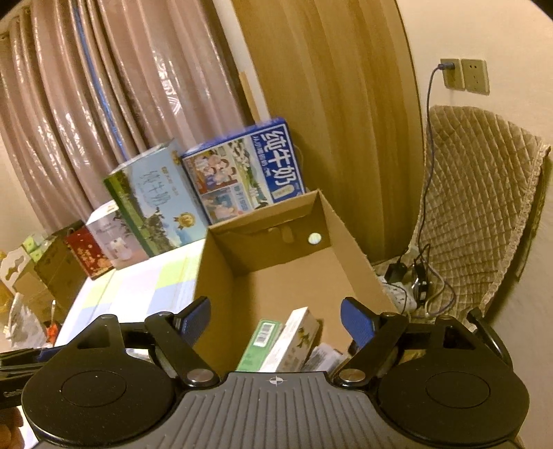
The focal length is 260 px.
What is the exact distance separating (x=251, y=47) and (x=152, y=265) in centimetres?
65.8

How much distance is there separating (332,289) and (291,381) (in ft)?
1.272

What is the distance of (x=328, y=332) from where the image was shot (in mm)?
367

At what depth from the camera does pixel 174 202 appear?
627mm

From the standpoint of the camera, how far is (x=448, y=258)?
68.6 cm

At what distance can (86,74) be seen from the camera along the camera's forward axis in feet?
3.259

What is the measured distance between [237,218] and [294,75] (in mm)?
454

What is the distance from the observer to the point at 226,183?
2.155 feet

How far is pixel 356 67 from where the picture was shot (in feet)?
1.999

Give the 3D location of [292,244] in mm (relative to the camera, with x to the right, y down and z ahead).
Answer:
(31, 11, 499)

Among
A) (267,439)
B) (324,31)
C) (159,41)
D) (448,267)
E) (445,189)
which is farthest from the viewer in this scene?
(159,41)

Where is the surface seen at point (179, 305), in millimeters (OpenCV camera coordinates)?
(-205, 140, 509)

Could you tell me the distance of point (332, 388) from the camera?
0.175 feet

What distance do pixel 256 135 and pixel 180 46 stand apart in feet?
3.682

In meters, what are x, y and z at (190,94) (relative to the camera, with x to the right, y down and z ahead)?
(-0.495, -0.836, 1.264)

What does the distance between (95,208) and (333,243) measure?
5.523 ft

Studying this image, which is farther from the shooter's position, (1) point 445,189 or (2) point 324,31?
(1) point 445,189

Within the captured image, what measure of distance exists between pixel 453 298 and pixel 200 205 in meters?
0.802

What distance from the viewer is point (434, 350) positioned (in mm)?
60

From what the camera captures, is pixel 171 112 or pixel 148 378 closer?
pixel 148 378

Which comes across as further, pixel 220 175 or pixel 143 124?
pixel 143 124

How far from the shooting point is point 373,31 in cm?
54.6

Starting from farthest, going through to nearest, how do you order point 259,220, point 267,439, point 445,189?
point 445,189
point 259,220
point 267,439
